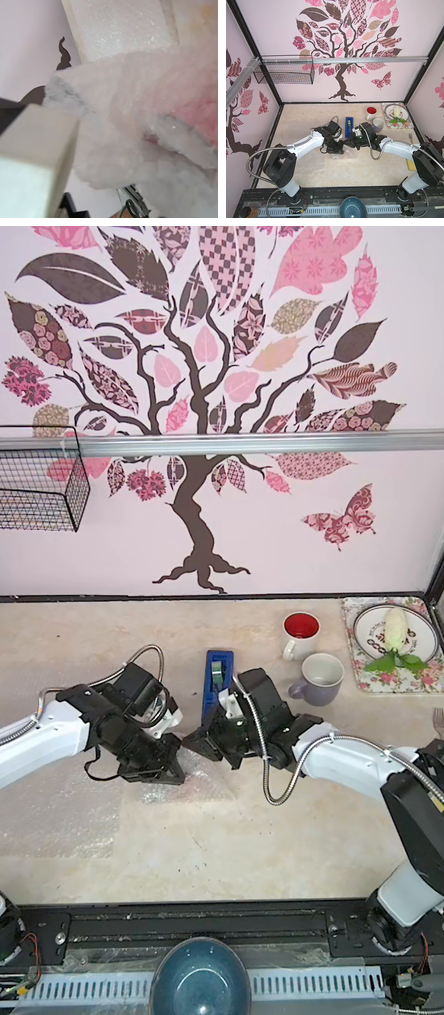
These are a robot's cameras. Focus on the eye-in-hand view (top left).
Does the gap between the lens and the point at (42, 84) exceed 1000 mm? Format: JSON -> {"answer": false}
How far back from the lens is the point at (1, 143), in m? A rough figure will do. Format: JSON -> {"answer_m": 0.08}
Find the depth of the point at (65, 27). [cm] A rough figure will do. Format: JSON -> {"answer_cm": 65}
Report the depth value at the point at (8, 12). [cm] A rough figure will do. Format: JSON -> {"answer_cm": 61}
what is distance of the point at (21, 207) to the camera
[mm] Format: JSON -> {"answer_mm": 85}
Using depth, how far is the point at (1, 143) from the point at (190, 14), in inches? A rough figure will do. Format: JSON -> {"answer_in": 7}
